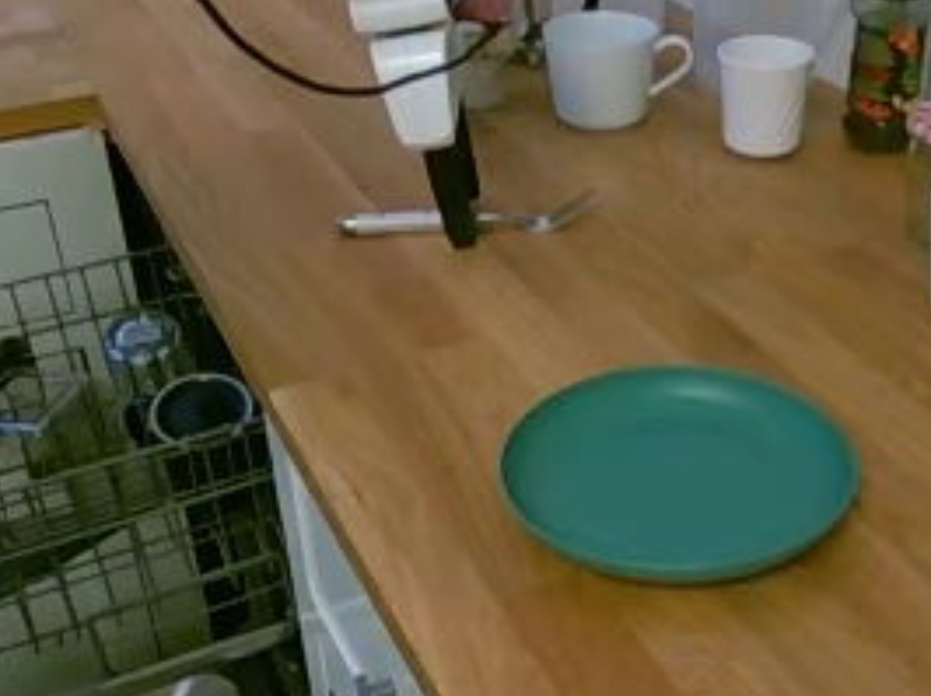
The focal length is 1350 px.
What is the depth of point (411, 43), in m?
0.88
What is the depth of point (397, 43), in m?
0.88
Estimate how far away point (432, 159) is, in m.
0.95
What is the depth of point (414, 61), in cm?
88.1
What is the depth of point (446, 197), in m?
0.98
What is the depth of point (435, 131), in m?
0.90
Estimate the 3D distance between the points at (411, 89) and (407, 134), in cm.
3.1
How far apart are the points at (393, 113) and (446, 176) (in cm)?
8.0
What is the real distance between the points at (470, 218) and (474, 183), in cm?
9.1
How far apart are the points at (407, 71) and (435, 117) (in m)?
0.03
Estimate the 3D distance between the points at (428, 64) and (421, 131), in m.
0.04
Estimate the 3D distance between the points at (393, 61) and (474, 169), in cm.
19.1
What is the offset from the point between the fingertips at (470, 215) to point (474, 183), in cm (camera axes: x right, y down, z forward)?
-0.1, -2.9, 2.8
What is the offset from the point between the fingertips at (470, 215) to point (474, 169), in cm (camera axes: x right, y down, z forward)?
0.0, -3.9, 2.2
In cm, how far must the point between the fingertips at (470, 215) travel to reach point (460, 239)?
4.9
